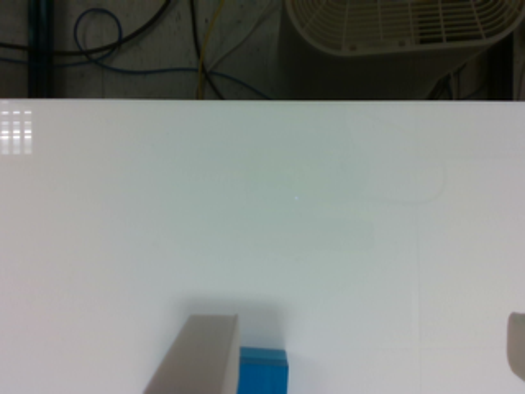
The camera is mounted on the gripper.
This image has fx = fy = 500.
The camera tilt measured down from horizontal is 90 degrees.
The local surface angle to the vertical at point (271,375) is 88 degrees.
